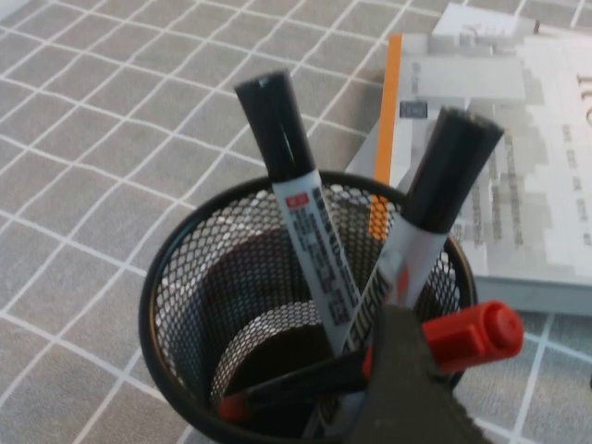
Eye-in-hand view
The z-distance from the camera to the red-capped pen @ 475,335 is 11.2cm.
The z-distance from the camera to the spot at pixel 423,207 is 14.7cm.
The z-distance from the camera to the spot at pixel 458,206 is 14.6cm.
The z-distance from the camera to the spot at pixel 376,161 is 28.6cm.
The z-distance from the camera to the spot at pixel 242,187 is 17.8cm.
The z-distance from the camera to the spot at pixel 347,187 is 18.5cm.
